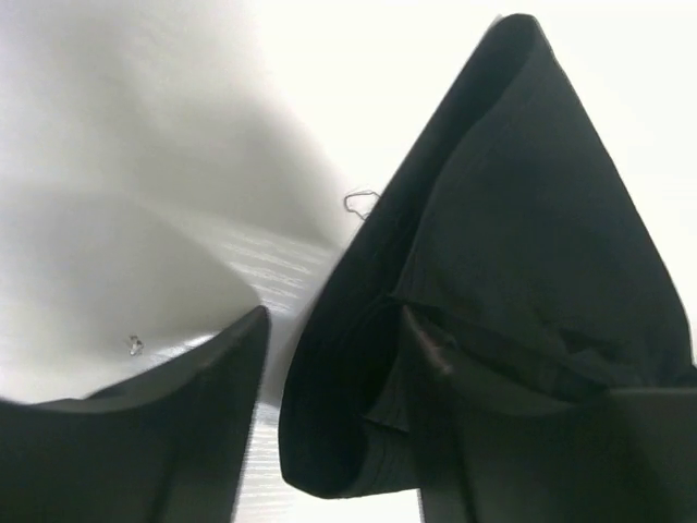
Question: What distance separates point [585, 178] from the camera?
A) 10.5 cm
B) 5.1 cm
C) 21.7 cm
D) 44.6 cm
Answer: C) 21.7 cm

Question: Point [570, 147]: less than 40 cm from camera?
A) No
B) Yes
Answer: B) Yes

Question: Need the closer of point [13, 270] and point [161, 486] to the camera.
A) point [161, 486]
B) point [13, 270]
Answer: A) point [161, 486]

Question: I need to know which is nearer the camera, point [77, 89] or point [594, 427].
A) point [77, 89]
B) point [594, 427]
Answer: B) point [594, 427]

Question: How far off is point [296, 507] from whoever took this picture?
A) 20.5 cm
B) 31.8 cm
C) 13.2 cm
D) 49.2 cm
Answer: A) 20.5 cm

